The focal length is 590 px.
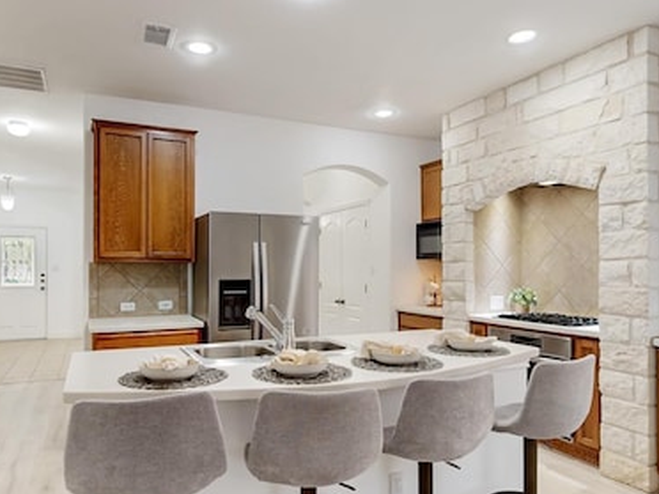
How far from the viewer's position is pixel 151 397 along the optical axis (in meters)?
1.93

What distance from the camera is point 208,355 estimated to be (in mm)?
2955

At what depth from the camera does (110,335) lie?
435cm

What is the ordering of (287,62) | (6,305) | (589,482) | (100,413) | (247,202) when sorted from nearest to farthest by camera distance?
1. (100,413)
2. (589,482)
3. (287,62)
4. (247,202)
5. (6,305)

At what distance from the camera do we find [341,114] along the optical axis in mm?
5401

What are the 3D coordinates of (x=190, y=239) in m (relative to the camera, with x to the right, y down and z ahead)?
(-1.10, -0.05, 5.00)

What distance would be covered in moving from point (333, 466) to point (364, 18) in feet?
8.18

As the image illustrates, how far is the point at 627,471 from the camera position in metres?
3.28

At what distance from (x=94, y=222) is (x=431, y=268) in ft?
10.4

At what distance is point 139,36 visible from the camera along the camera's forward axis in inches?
148

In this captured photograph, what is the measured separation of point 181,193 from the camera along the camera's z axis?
4937 mm

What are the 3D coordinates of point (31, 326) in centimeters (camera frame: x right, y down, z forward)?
(-515, 142, 1121)

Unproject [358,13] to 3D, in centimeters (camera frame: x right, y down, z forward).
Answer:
(17, -128, 330)

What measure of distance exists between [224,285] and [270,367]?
2.33 meters

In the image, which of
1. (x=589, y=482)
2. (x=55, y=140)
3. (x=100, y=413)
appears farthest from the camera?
(x=55, y=140)

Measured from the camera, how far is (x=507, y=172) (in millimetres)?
4342

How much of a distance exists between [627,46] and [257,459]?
3092 millimetres

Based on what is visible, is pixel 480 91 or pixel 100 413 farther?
pixel 480 91

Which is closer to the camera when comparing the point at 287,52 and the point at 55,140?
the point at 287,52

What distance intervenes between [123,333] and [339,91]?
240 cm

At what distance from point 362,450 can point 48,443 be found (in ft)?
12.1

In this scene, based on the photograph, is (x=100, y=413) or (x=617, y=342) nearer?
(x=100, y=413)

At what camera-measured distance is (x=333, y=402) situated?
1.83 m
